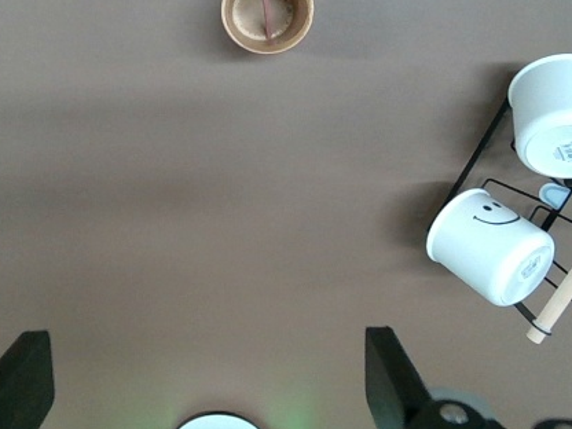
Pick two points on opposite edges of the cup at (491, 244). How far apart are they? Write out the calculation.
True size ≈ 8.4 cm
Edges: (465, 282), (514, 213)
Apparent size = √((514 − 465)² + (282 − 213)²) = 85 px
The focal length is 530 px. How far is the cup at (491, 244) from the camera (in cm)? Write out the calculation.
Depth = focal length × true size ÷ apparent size = 530 × 8.4 ÷ 85 = 52.4 cm
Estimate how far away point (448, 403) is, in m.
0.109
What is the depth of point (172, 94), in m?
0.621
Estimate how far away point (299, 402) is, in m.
0.718
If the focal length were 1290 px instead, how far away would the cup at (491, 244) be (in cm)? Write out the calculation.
Depth = focal length × true size ÷ apparent size = 1290 × 8.4 ÷ 85 = 127.5 cm
